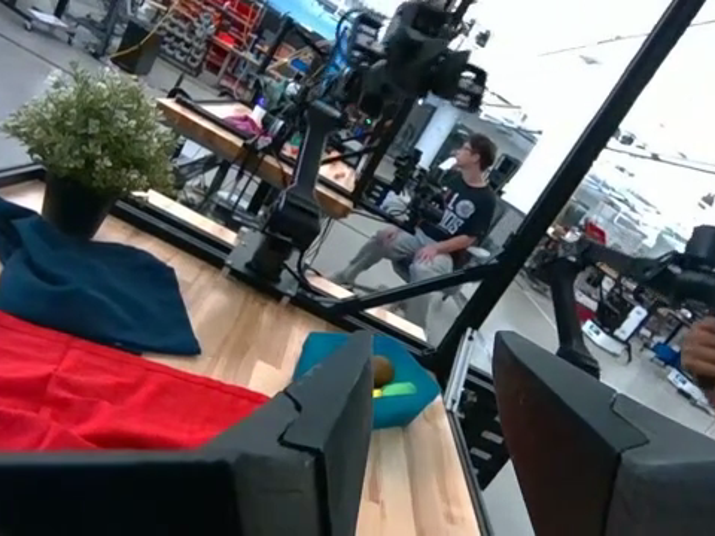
Q1. For my depth test, please say which of the spot at <708, 209> and the spot at <219, 462> is the farther object.
A1. spot at <708, 209>

Q2. Camera-to-spot at <595, 93> range? (Unit: feet) Roughly is fine.
A2. 13

Q3. What is the depth value of the spot at <665, 164>? (Unit: feet) Roughly is fine.
A3. 14

Q4. the depth at the spot at <592, 76>? (Unit: feet) Roughly is fine.
A4. 13

Q5. Out of the spot at <14, 383> and the spot at <519, 343>, which one is the farther away?
A5. spot at <14, 383>

Q6. Not the pixel distance, the real one: how far is the spot at <708, 209> from the spot at <595, 93>? (Unit: feet) Roughly is fine.
A6. 5

